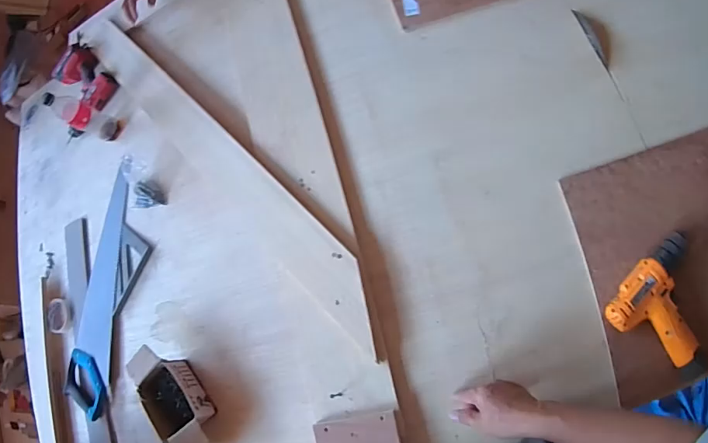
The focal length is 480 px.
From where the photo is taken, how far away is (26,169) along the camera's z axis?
1.196 m

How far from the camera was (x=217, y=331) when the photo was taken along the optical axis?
894mm

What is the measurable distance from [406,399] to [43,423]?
92.0cm

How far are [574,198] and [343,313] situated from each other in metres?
0.436

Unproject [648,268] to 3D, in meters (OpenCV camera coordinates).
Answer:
(0.462, 0.069, 0.640)

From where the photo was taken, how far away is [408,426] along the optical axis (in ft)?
2.450

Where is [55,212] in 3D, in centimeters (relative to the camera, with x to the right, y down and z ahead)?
(-80.1, -2.8, 111.1)

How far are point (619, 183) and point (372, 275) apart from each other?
0.461m

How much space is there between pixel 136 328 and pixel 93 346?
132mm

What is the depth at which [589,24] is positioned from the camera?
78.7cm

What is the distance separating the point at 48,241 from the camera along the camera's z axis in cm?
110.1

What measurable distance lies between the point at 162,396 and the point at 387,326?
45.9 cm

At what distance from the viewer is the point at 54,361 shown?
100.7 cm

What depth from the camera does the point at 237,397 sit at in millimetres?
842

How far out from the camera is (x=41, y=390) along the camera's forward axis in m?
0.967

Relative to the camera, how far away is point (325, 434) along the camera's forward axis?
0.755 metres

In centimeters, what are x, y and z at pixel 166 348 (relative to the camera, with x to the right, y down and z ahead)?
(-38.4, 26.5, 91.3)
